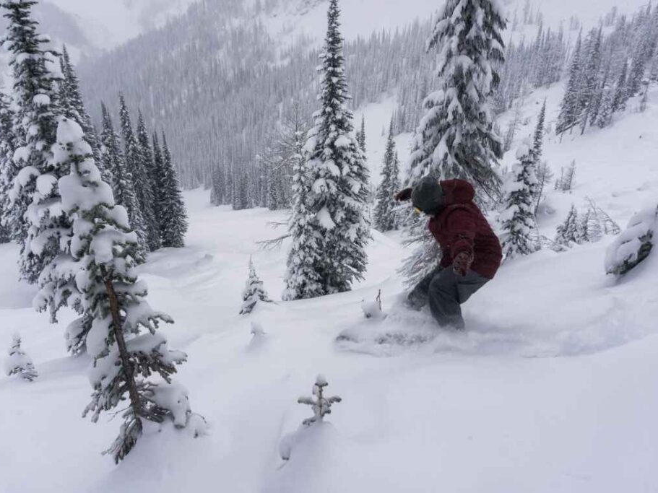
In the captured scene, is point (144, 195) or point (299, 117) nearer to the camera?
point (299, 117)

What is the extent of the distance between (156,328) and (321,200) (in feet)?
46.8

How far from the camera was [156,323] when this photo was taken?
3518 millimetres

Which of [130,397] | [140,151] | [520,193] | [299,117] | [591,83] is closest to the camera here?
[130,397]

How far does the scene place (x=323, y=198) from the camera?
17.2 metres

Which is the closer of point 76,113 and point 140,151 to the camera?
point 76,113

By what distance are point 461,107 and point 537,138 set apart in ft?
26.1

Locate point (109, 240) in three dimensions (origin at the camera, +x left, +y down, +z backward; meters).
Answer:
(1.94, -0.06, -3.13)

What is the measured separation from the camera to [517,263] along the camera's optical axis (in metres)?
9.13

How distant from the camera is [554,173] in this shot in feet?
184

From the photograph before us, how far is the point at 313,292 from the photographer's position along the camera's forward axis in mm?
17470

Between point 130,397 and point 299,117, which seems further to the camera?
point 299,117

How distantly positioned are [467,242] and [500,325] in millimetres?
1542

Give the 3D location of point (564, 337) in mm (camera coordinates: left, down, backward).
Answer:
(-2876, 1107, -4135)

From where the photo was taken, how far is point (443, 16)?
9964mm

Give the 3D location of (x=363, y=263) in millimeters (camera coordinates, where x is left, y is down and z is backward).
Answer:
(-1986, 966, -19434)

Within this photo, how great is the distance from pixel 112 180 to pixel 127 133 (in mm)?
8732

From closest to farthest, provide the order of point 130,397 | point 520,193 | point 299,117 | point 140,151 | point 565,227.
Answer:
1. point 130,397
2. point 520,193
3. point 299,117
4. point 565,227
5. point 140,151

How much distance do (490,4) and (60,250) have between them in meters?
14.7

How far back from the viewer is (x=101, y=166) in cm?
2821

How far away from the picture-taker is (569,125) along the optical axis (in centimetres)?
7266

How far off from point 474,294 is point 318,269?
38.3 feet

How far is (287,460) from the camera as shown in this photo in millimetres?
2986
